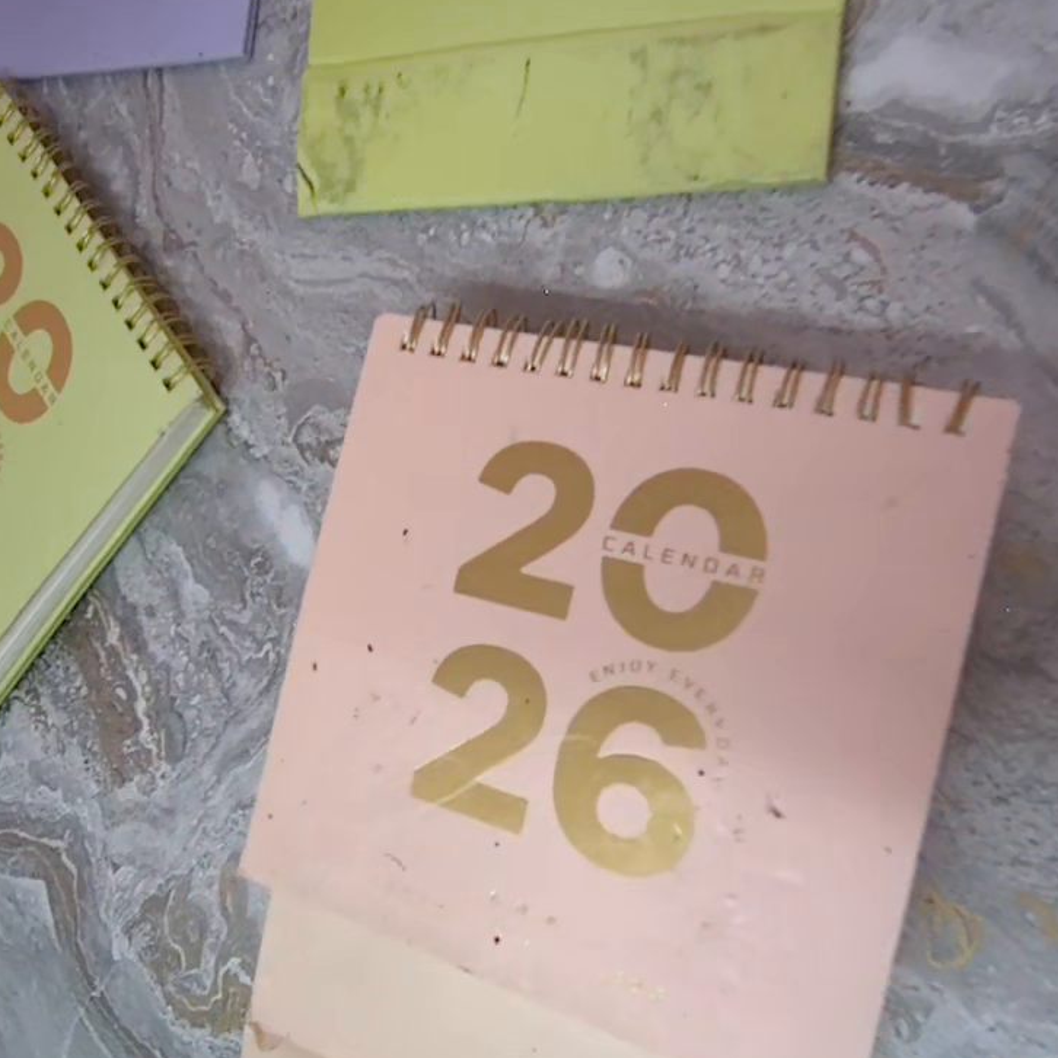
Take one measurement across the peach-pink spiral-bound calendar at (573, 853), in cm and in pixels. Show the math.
Physical span ≈ 14.5 cm
Opposite edges: (262, 781), (898, 929)
Span in the image = sqrt((898 - 262)^2 + (929 - 781)^2) = 653 px
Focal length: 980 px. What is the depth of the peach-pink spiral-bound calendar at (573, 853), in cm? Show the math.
Depth = focal length * physical span / span in the image = 980 * 14.5 / 653 = 21.8 cm
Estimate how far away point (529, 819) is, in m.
0.21
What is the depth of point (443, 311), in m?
0.27
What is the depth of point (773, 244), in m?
0.24
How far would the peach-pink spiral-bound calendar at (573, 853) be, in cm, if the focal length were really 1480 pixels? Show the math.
Depth = focal length * physical span / span in the image = 1480 * 14.5 / 653 = 32.9 cm
